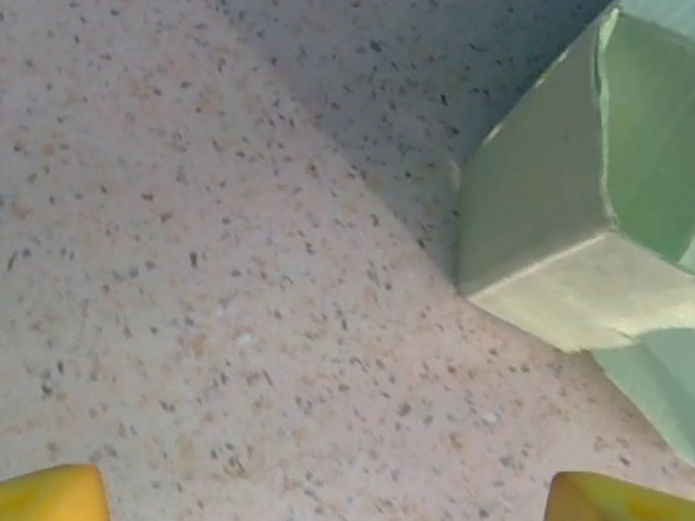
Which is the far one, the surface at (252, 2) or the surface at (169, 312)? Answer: The surface at (252, 2) lies farther out.
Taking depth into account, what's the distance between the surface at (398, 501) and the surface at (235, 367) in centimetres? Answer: My estimate is 6.2 centimeters.
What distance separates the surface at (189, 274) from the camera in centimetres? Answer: Estimated at 20.1 centimeters.
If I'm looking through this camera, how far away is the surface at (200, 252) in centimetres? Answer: Approximately 20.4 centimeters.
